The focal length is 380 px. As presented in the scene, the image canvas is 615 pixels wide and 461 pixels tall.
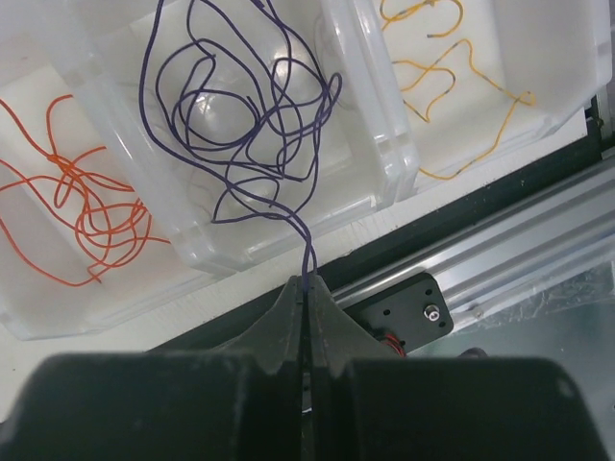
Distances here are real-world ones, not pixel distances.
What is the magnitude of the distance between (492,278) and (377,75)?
233 millimetres

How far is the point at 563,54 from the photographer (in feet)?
0.678

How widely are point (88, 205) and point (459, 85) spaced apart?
0.895 feet

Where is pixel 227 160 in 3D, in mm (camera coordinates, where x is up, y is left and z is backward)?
(52, 57, -261)

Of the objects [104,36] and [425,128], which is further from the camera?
[425,128]

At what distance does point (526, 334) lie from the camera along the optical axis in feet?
1.197

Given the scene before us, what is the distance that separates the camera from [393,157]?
0.651 feet

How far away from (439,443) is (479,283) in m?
0.339

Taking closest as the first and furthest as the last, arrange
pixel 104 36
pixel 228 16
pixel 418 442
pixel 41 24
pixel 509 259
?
pixel 418 442 → pixel 41 24 → pixel 104 36 → pixel 228 16 → pixel 509 259

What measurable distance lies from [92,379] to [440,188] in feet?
0.958

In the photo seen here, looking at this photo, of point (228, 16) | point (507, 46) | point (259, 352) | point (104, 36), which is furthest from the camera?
point (507, 46)

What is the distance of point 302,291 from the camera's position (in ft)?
0.395

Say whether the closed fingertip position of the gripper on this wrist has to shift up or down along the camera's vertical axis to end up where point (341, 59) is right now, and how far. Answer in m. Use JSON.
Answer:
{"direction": "up", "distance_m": 0.102}

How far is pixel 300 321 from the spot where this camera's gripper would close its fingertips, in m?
0.054

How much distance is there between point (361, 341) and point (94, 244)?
0.253 metres

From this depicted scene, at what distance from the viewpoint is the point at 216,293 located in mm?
308

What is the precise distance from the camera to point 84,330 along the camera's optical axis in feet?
0.845

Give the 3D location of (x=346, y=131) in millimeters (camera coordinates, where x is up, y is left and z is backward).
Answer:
(69, -25, -247)

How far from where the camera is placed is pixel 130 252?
27.6cm

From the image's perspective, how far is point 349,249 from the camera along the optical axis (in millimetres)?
307

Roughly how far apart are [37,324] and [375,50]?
245 millimetres

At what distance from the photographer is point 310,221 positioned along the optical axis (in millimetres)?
246

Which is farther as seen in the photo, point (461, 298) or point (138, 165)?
point (461, 298)

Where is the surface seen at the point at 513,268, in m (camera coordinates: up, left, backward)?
(-0.029, -0.183, -0.332)

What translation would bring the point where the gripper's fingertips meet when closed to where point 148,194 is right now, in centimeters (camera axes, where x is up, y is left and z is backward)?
(3.9, 8.1, -4.2)

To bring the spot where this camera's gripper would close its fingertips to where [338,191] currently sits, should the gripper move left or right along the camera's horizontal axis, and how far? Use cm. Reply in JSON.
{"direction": "right", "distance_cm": 2.2}

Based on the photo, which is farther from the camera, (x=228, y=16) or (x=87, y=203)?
(x=87, y=203)
